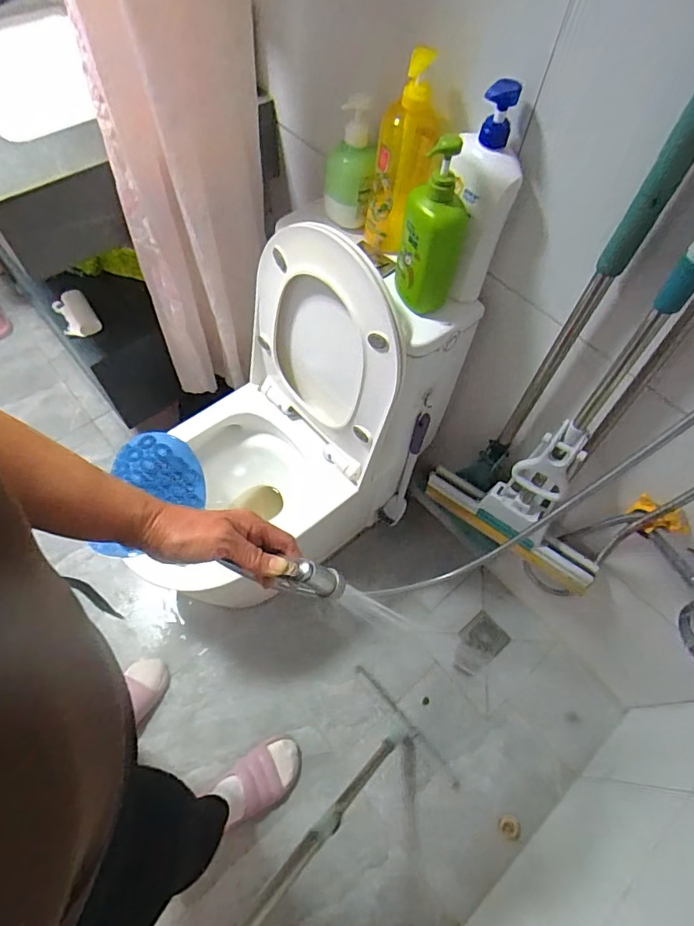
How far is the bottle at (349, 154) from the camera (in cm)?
79.7
